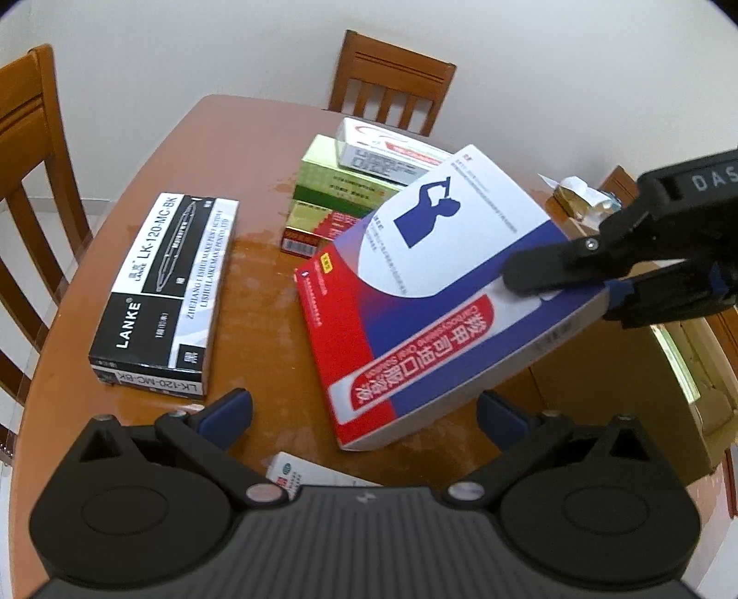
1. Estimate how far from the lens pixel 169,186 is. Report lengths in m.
0.230
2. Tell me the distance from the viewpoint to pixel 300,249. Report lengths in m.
0.233
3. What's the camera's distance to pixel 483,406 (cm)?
12.8
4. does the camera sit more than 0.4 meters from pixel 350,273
no
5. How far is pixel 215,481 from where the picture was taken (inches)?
2.5
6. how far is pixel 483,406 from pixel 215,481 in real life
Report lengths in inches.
4.0
